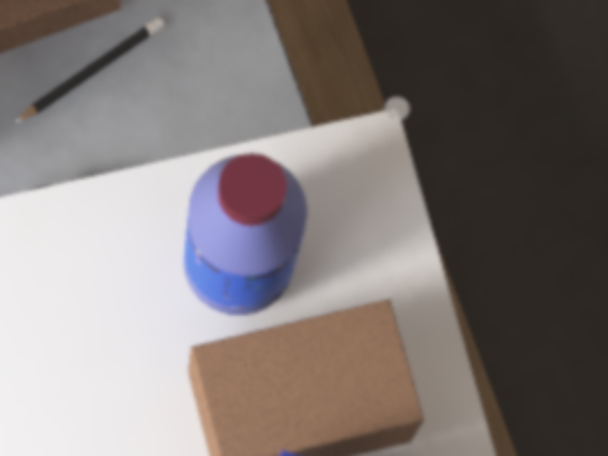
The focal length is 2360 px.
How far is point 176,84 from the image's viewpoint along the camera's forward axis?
1595 mm

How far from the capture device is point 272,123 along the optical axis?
1593mm

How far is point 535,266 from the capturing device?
2.077 meters

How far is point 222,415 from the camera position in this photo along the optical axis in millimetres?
1074

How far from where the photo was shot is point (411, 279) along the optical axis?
115.5cm

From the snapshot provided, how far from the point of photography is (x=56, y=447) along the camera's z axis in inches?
43.96

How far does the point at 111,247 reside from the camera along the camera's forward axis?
3.765 ft
